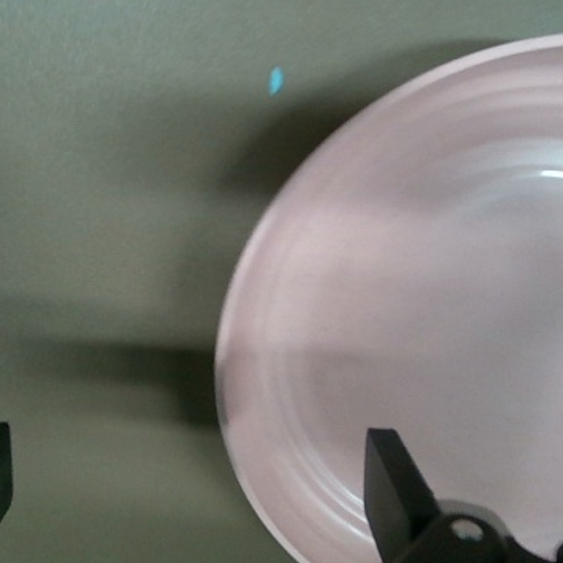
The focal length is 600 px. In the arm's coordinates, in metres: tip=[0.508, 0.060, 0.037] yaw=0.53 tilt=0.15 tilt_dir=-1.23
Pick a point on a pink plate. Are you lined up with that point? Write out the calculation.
Pink plate: pixel (501, 320)
Going straight down, the gripper lands at: (201, 378)
Offset right in the image ≈ 0.102 m
Offset up in the image ≈ 0.021 m
Image right, in the arm's axes = (cos(yaw), sin(yaw)) = (cos(0.53), sin(0.53)) = (0.863, 0.506)
Image up, in the arm's axes = (-sin(yaw), cos(yaw)) = (-0.506, 0.863)
Move = offset right · image right + offset up · image up = 0.102 · (0.863, 0.506) + 0.021 · (-0.506, 0.863) = (0.077, 0.070) m
Target = tip + move = (0.508, 0.060) + (0.077, 0.070) = (0.585, 0.130) m
Distance to move = √(0.077² + 0.070²) = 0.104 m
Lined up (within 0.02 m)? 0.104 ≥ 0.02, so no
